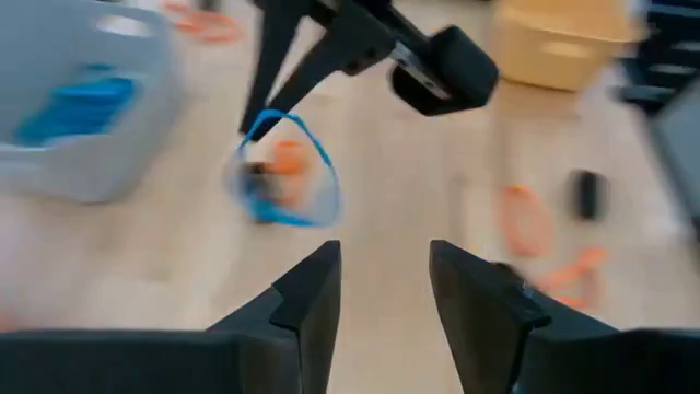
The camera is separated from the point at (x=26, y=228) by 30.1cm.
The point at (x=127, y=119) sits 31.1cm from the camera.
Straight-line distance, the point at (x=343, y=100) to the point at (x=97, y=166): 25.3cm.
